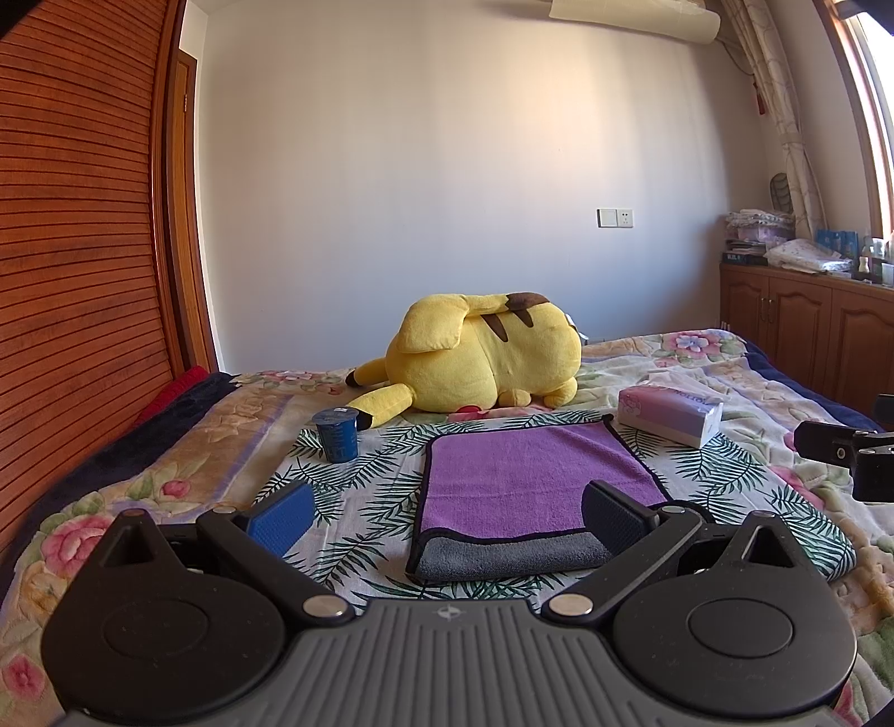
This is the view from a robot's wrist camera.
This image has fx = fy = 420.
After an up-down flip of the picture, where would the blue cup sit relative to the yellow plush toy: right or left?
Answer: left
In the camera's view, should the gripper head right or left to get from the blue cup to the yellow plush toy?
Answer: right
If a pan meant to centre the tissue pack went the wrong way, which edge of the view would the tissue pack drift toward, right or left?
Answer: right
The tissue pack lands on which side, right or left, if the image is flipped side-to-side?
Answer: left
Claim one says the yellow plush toy is the smaller object; claim two says the tissue pack is the smaller object. Which is wrong, claim two or claim one?
Answer: claim one
